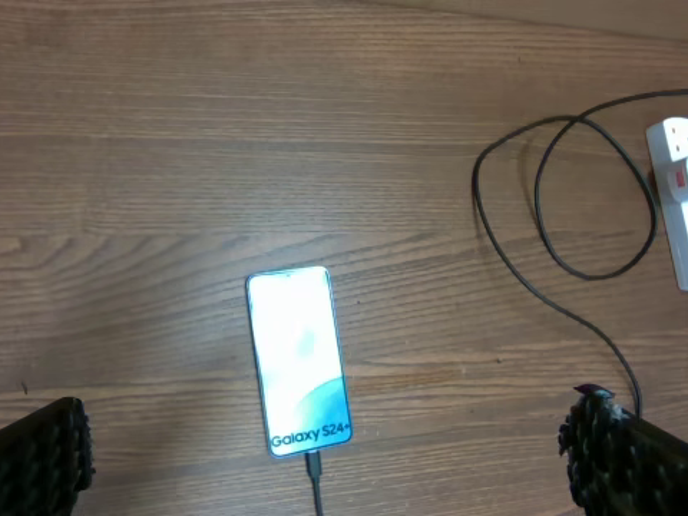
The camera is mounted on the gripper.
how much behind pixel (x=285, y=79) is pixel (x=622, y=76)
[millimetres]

142 millimeters

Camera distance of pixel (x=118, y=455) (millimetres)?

359 millimeters

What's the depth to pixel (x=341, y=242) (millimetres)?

448 millimeters

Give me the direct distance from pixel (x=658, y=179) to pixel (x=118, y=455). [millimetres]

652 millimeters

